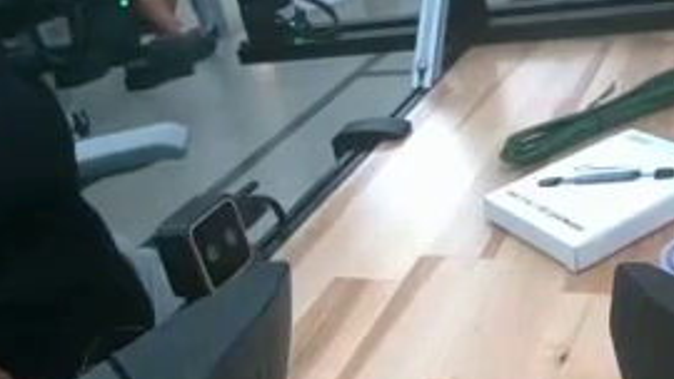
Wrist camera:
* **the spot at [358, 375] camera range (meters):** 0.386
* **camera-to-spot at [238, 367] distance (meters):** 0.082
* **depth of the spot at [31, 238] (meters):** 0.507
